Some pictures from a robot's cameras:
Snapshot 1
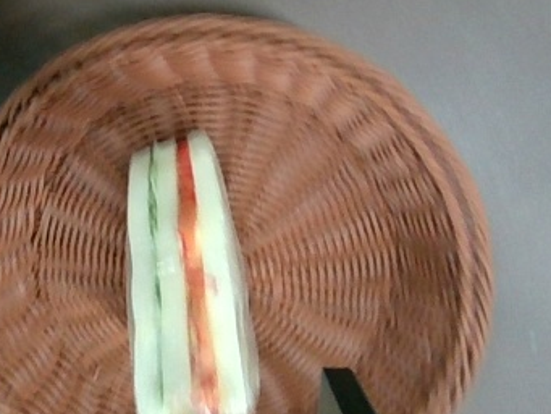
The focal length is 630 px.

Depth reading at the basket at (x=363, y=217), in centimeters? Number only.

37.3

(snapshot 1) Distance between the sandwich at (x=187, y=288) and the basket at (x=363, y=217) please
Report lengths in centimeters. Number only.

12.3

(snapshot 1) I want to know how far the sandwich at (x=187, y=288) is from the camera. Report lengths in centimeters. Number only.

29.6

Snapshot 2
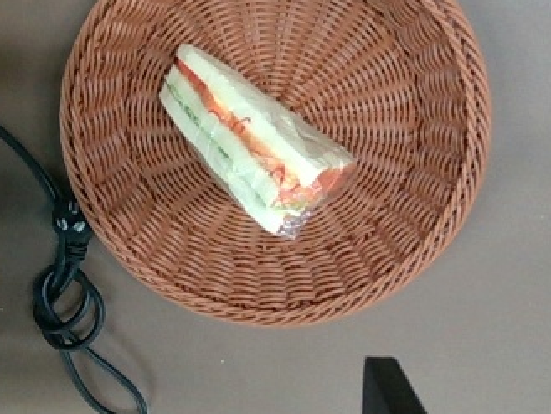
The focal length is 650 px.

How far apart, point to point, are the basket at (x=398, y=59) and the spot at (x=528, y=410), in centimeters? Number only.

32.8

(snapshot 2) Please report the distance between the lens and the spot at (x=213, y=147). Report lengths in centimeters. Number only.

42.1

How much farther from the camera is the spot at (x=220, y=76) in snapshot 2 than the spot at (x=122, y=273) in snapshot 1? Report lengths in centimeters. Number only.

6.2

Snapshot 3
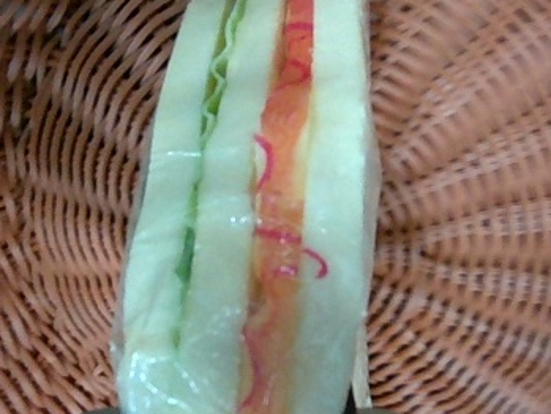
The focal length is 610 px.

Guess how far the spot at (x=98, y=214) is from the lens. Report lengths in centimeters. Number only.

22.6

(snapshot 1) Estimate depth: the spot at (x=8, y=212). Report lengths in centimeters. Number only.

34.2

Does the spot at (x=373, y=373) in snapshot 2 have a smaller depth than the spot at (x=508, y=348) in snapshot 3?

Yes

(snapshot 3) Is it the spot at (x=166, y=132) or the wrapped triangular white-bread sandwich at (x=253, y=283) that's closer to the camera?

wrapped triangular white-bread sandwich at (x=253, y=283)

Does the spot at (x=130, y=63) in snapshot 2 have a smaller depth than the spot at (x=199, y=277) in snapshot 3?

No

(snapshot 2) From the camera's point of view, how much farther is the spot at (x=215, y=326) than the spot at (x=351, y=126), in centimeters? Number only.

8.1

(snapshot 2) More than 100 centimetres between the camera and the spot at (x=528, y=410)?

No

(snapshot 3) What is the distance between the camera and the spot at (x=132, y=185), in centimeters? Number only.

22.0

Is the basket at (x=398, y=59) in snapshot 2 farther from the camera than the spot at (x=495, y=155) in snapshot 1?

Yes

